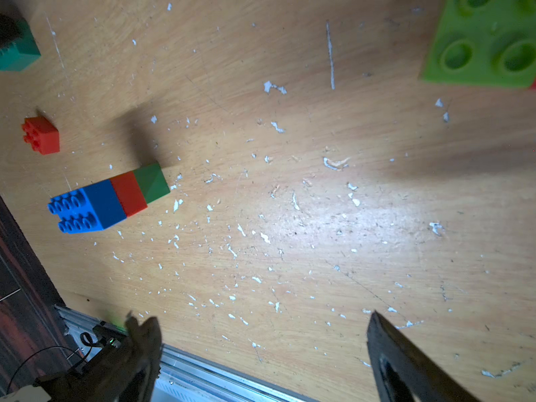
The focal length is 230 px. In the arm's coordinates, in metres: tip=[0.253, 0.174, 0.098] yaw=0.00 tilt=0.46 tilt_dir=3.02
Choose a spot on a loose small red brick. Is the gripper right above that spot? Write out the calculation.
Loose small red brick: at (40, 133)
Where the gripper would land: (314, 225)
Gap right in the image ~ -0.335 m
Gap up in the image ~ 0.044 m
Image right, in the arm's axes = (cos(yaw), sin(yaw)) = (cos(0.00), sin(0.00)) = (1.000, 0.000)
Image up, in the arm's axes = (-sin(yaw), cos(yaw)) = (0.000, 1.000)
Move = gap right * image right + gap up * image up = -0.335 * (1.000, 0.000) + 0.044 * (0.000, 1.000) = (-0.335, 0.044) m
Goal = tip + move = (0.253, 0.174) + (-0.335, 0.044) = (-0.082, 0.218) m
Length of the move = sqrt((-0.335)**2 + 0.044**2) = 0.338 m
Lined up (within 0.02 m)? 0.338 >= 0.02, so no
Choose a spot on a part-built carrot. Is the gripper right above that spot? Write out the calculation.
Part-built carrot: at (496, 47)
Where the gripper would land: (314, 225)
Gap right in the image ~ 0.061 m
Gap up in the image ~ 0.098 m
Image right, in the arm's axes = (cos(yaw), sin(yaw)) = (cos(0.00), sin(0.00)) = (1.000, 0.000)
Image up, in the arm's axes = (-sin(yaw), cos(yaw)) = (0.000, 1.000)
Move = gap right * image right + gap up * image up = 0.061 * (1.000, 0.000) + 0.098 * (0.000, 1.000) = (0.061, 0.098) m
Goal = tip + move = (0.253, 0.174) + (0.061, 0.098) = (0.314, 0.272) m
Length of the move = sqrt(0.061**2 + 0.098**2) = 0.115 m
Lined up (within 0.02 m)? 0.115 >= 0.02, so no
